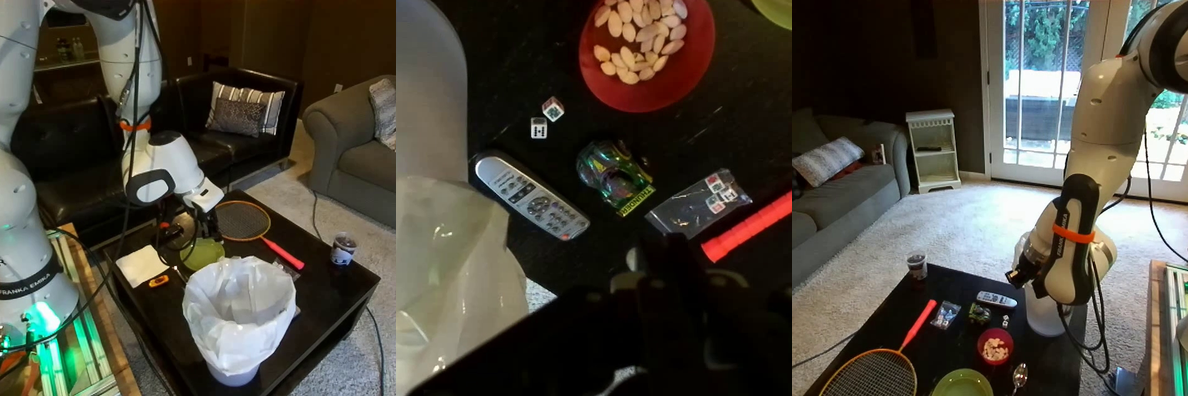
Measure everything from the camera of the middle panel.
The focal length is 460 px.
Question: So how far away from us is the remote at x=533, y=197 in this picture?
Answer: roughly 20.9 in

Question: So how far away from us is the racket at x=772, y=214 in this picture?
Answer: roughly 23.6 in

Question: So how far away from us is the red bowl at x=647, y=100 in this picture?
Answer: roughly 17.8 in

